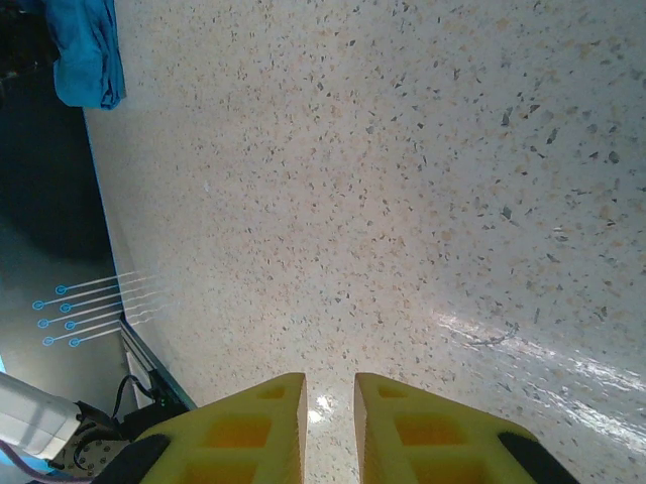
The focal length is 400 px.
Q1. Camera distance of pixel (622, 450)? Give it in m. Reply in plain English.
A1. The camera is 0.124 m from pixel (622, 450).

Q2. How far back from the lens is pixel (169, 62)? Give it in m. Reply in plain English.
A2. 0.334 m from the camera.

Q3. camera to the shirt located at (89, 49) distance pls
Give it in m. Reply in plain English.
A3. Its depth is about 0.423 m.

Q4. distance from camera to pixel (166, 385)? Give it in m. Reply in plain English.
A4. It's roughly 0.593 m from the lens.

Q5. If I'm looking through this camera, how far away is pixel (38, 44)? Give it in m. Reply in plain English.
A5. 0.459 m.

